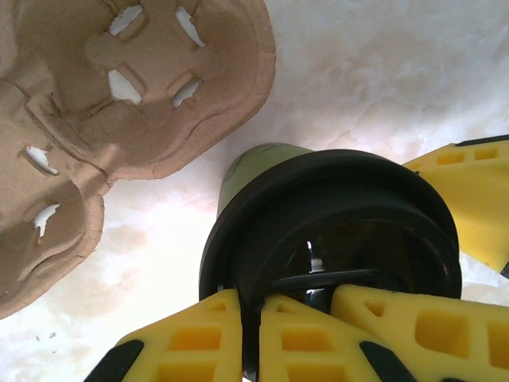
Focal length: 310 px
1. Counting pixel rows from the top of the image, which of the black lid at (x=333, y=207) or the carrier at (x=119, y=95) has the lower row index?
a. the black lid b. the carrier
b
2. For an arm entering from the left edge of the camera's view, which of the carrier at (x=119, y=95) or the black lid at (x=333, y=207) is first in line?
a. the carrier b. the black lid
a
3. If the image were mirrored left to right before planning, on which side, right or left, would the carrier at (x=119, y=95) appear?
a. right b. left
a
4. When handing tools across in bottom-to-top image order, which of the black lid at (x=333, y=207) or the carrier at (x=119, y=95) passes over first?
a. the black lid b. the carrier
a
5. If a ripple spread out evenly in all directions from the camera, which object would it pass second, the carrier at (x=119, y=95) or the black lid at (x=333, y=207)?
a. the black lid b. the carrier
b
